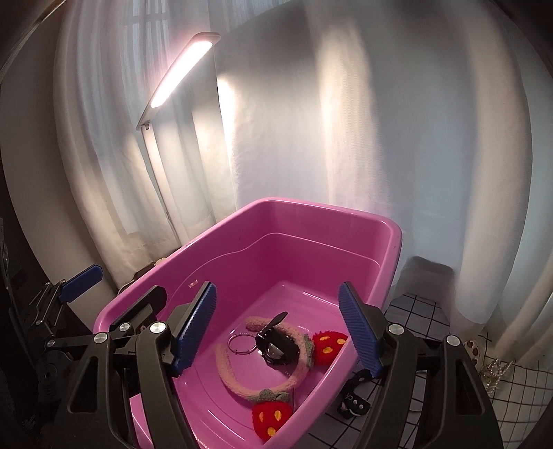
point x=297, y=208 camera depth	34.3 centimetres
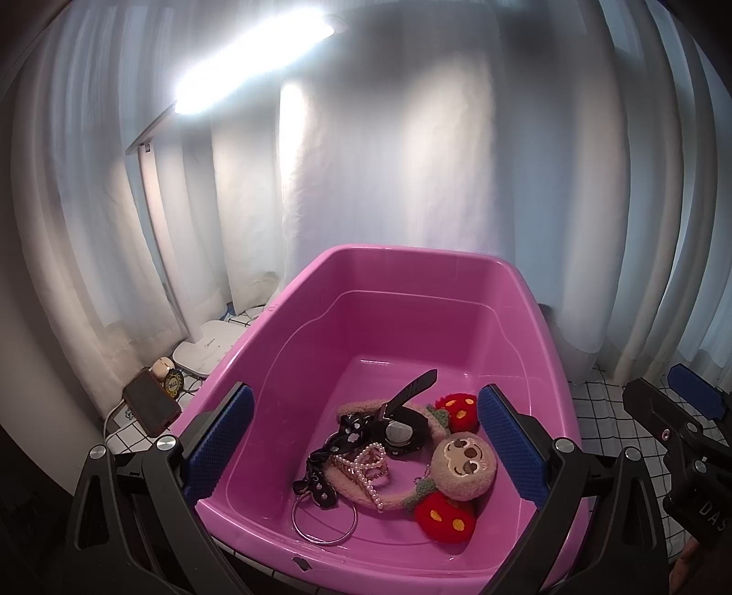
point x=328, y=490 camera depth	25.8 centimetres
